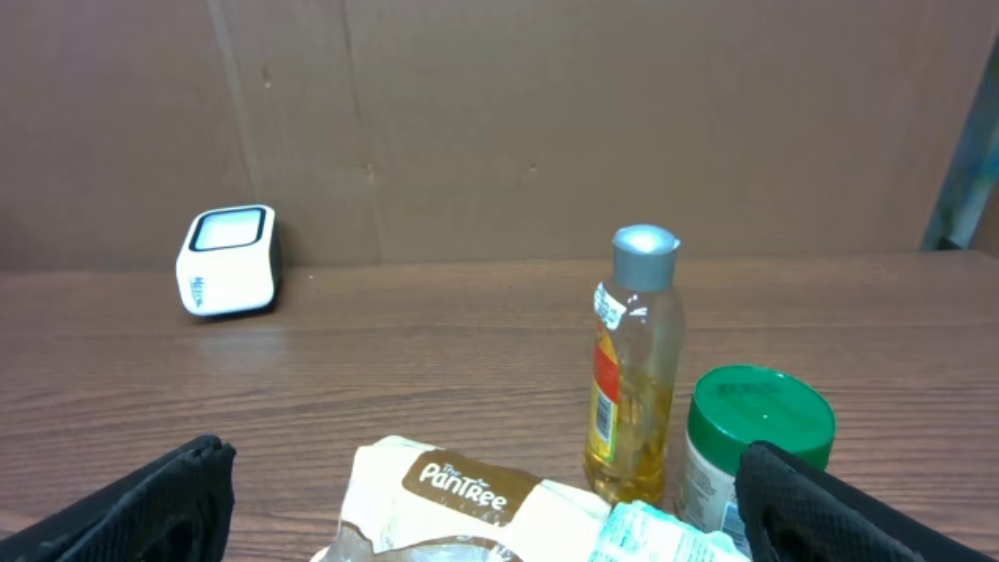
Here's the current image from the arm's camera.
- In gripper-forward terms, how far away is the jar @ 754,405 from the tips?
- Approx. 134mm.
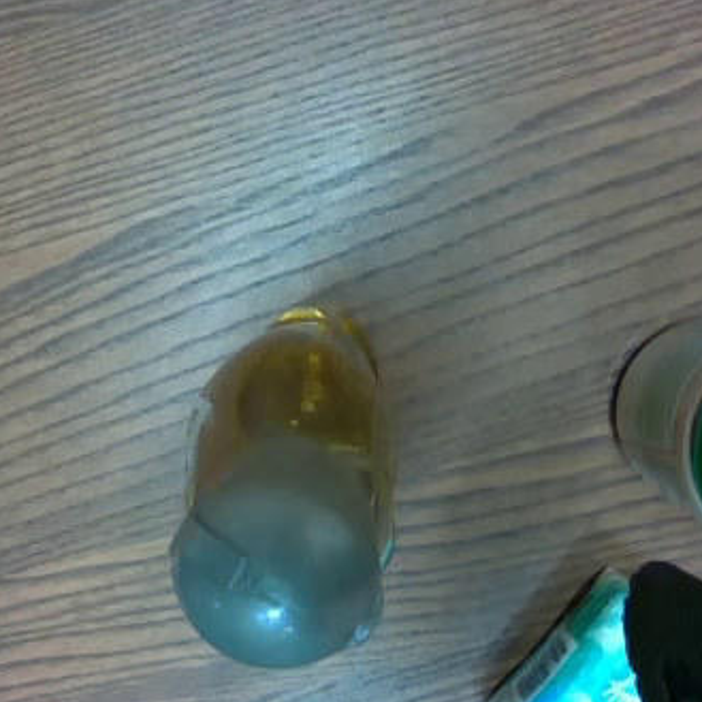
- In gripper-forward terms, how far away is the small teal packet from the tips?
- Approx. 96mm.
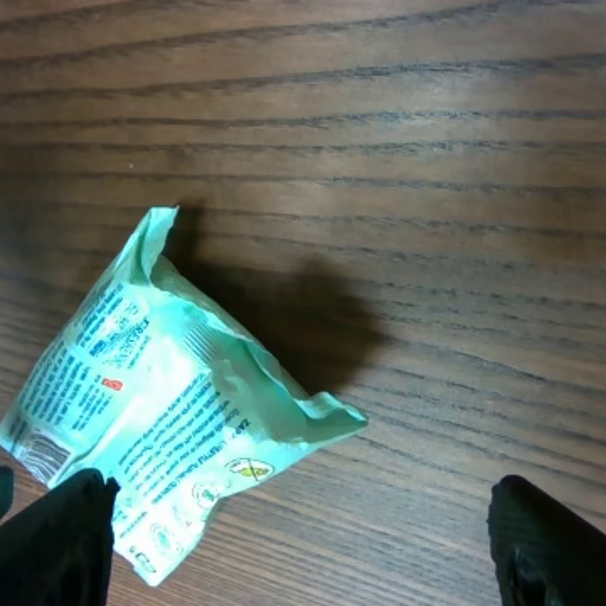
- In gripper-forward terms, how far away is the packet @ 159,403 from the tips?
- Approx. 46mm.
